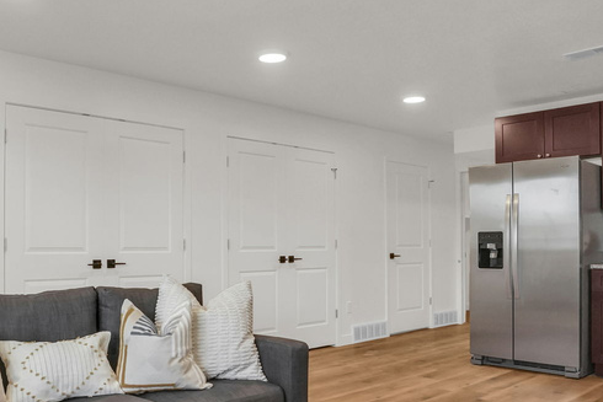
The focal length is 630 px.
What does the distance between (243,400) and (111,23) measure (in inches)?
92.2

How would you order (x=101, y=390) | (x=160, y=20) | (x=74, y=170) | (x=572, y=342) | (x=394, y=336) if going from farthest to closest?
(x=394, y=336), (x=572, y=342), (x=74, y=170), (x=160, y=20), (x=101, y=390)

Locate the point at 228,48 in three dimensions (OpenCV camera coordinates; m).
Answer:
(-0.50, -0.99, 4.17)

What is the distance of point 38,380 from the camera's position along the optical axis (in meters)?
2.27

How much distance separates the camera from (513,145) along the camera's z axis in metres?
6.11

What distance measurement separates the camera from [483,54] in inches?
176

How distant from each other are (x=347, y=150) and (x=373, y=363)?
7.52 feet

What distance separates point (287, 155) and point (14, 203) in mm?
2718

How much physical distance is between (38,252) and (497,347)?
12.8ft

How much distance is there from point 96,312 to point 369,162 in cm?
468

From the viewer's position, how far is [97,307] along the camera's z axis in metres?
2.77

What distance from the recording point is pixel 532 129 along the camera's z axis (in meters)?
5.99

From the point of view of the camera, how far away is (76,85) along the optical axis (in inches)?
175

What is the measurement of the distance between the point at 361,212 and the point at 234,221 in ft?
6.07

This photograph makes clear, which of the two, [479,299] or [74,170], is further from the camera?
[479,299]

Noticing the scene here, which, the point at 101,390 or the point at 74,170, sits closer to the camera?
the point at 101,390

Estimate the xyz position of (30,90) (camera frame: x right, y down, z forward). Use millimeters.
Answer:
(-1866, -756, 4190)

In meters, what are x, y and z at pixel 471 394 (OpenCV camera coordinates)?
(1.20, 1.39, 4.55)

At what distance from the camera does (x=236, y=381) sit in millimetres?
2723

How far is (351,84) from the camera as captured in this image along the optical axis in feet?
17.0

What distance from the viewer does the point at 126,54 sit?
422 cm

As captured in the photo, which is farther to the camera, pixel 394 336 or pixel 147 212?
pixel 394 336

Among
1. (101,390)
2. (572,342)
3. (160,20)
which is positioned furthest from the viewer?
(572,342)
